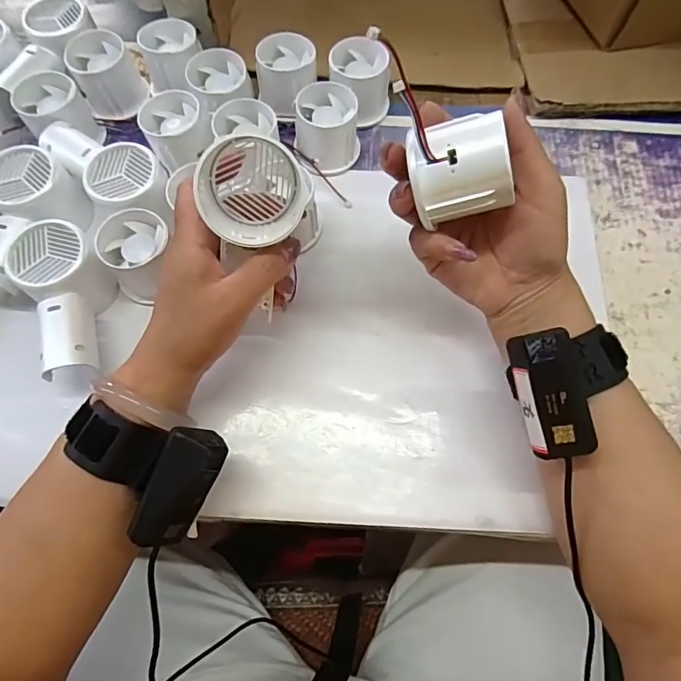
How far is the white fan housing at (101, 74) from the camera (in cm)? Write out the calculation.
Endpoints: (82, 31), (133, 116)
Real span ~ 8.9 cm
Span in pixels = sqrt((133 - 82)**2 + (116 - 31)**2) = 99 px
Focal length ~ 470 px
Distance = focal length * real span / span in pixels = 470 * 8.9 / 99 = 42.3 cm
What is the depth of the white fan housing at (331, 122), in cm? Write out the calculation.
Endpoints: (327, 80), (327, 175)
Real span ~ 8.2 cm
Span in pixels = 175 - 80 = 95 px
Distance = focal length * real span / span in pixels = 470 * 8.2 / 95 = 40.6 cm
